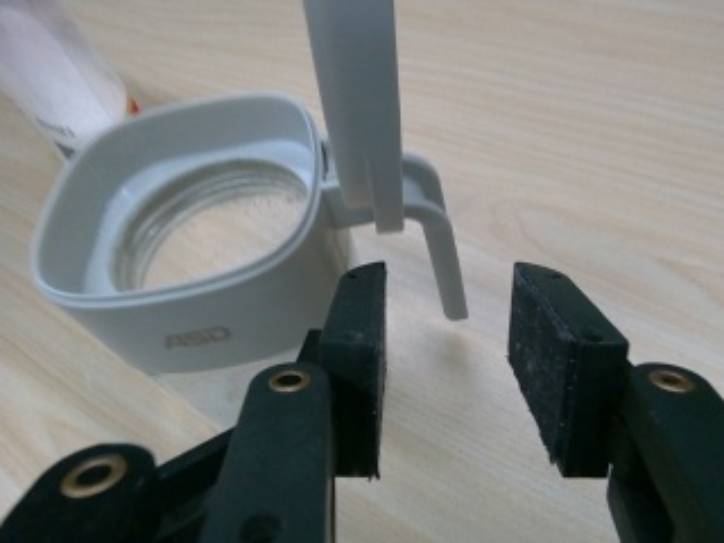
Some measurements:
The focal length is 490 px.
What's the depth to point (x=720, y=161)? Tell me briefly.
Looking through the camera, point (x=720, y=161) is about 23.7 cm away.
Find the depth of point (x=709, y=116). Answer in a sentence.
Seen from the camera, point (x=709, y=116) lies at a depth of 25.7 cm.
which is deeper point (x=582, y=89) or point (x=564, y=281)
Answer in a sentence.
Between point (x=582, y=89) and point (x=564, y=281), the object deeper in the scene is point (x=582, y=89).
Where along the depth axis is point (x=424, y=464), counting from the camera? Tell me briefly.
Point (x=424, y=464) has a depth from the camera of 17.9 cm.
How much more remote from the camera is point (x=252, y=177) than point (x=216, y=469)? Answer in a sentence.
The depth of point (x=252, y=177) minus the depth of point (x=216, y=469) comes out to 10.1 cm.
